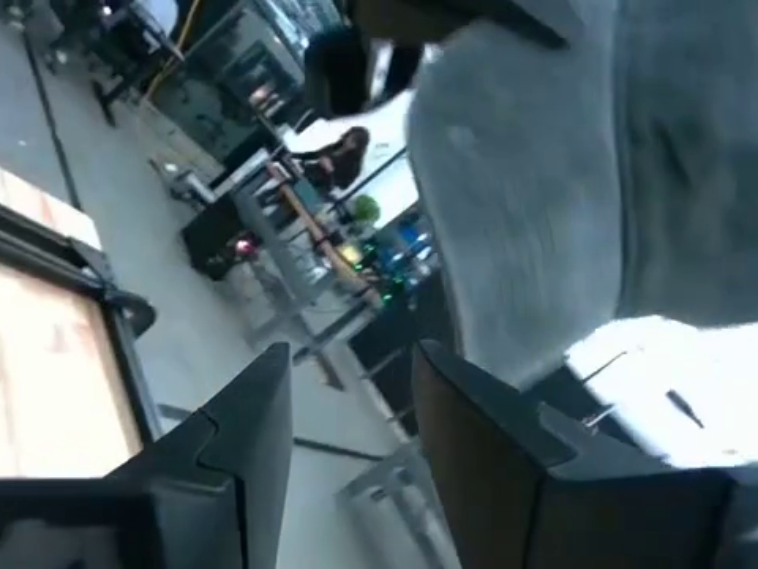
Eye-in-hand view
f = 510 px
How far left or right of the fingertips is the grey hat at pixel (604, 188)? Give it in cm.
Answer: right: 9.1 cm
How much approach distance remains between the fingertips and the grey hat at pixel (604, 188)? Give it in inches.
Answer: approximately 3.2 in
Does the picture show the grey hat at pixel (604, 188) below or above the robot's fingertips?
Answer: above
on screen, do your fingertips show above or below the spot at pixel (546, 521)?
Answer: above
